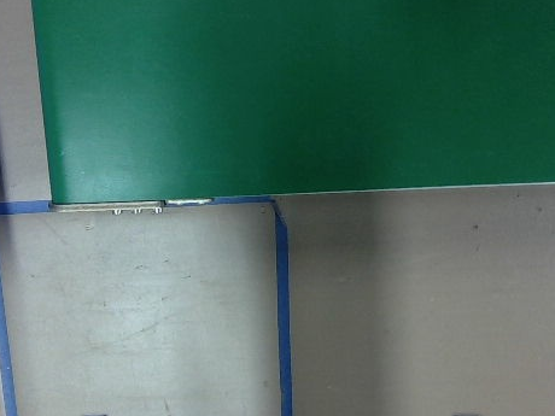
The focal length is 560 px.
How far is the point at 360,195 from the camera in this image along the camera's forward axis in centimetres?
46.3

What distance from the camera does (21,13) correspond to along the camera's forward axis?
42.3 centimetres

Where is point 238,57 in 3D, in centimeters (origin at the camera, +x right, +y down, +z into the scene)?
(-2.6, -10.1, 37.6)

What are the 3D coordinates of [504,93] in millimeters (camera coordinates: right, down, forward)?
(153, -77, 391)

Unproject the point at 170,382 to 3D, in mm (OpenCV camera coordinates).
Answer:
(-92, 151, 475)

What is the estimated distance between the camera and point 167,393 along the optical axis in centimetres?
47.6

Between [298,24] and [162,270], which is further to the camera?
[162,270]

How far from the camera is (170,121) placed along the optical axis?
0.378 metres

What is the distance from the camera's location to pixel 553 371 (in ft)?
1.633

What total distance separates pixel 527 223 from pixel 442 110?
0.151 m

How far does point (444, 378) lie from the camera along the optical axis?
1.612ft

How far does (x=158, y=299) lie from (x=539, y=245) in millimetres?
322

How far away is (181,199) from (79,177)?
72mm

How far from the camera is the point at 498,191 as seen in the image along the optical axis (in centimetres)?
47.0

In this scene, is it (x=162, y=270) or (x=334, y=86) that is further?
(x=162, y=270)

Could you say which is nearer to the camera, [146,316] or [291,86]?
[291,86]

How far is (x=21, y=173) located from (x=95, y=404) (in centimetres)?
20.8

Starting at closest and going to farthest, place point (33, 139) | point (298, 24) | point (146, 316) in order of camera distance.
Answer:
point (298, 24), point (33, 139), point (146, 316)

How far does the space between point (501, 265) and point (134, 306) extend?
0.310 metres

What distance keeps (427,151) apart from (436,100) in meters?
0.034

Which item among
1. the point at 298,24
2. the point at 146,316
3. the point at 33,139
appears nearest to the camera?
the point at 298,24

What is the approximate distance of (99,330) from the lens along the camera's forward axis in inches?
18.26

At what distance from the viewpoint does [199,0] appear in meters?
0.369
